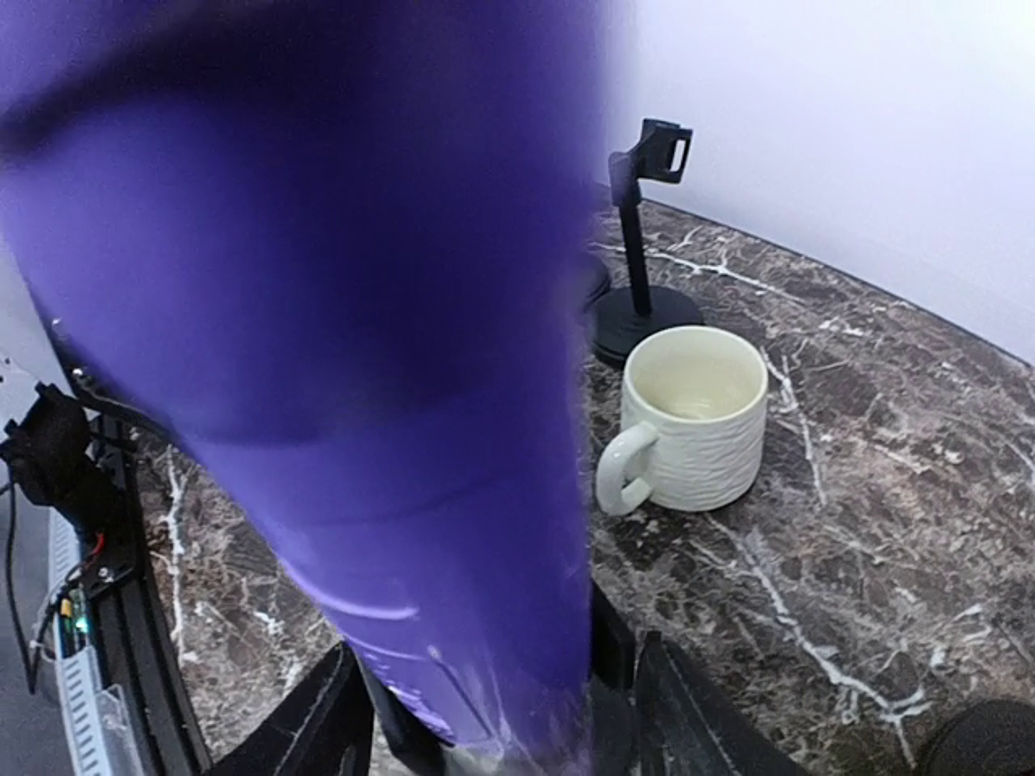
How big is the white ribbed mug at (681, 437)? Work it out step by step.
True span: about 12.1 cm
Endpoints: (675, 509), (692, 327)
Apparent span = sqrt((692 - 675)^2 + (509 - 327)^2) = 183 px
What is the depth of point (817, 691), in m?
0.243
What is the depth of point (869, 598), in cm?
27.2
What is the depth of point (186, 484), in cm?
46.6
